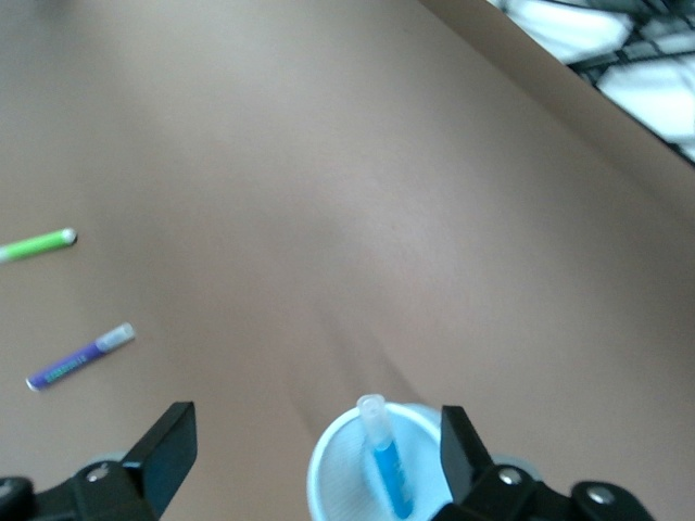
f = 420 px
- What's the left-right, up-down, front-back correction to get the jaws on the cup seen at (342, 482)? (Unit: inches)
- 0 inches right, 4 inches down and 4 inches forward to get there.
- From the wrist camera, does the purple marker seen at (79, 355) show up left or right of the gripper?
- Left, I think.
- Estimate how far from the lens the purple marker seen at (79, 355) is. (Unit: inches)
- Maybe 17 inches.
